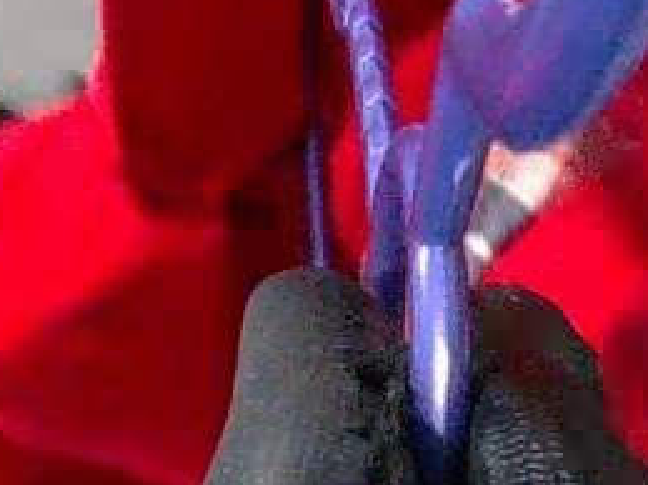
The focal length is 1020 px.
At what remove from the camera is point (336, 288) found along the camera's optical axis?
0.269ft

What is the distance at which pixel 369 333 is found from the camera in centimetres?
7.6

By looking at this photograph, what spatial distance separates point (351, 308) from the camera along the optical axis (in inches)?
3.10

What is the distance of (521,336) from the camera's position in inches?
3.05

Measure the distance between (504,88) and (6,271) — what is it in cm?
13.9

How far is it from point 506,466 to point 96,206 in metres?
0.143

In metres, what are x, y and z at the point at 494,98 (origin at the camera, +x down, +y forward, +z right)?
(-0.009, 0.062, 0.010)

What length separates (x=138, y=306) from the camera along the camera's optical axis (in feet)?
0.613

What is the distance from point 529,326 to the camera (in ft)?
0.258

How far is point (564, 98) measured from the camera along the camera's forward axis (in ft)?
0.190

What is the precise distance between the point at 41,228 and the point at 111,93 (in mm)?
29

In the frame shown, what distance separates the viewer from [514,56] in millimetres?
60

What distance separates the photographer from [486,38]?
63mm

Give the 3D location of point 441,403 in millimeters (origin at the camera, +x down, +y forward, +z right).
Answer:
(12, 72, 8)

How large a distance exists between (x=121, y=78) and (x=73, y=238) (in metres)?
0.032

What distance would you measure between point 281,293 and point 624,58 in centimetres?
3.7

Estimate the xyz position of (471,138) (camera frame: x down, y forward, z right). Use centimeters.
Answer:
(-0.7, 7.2, 1.1)
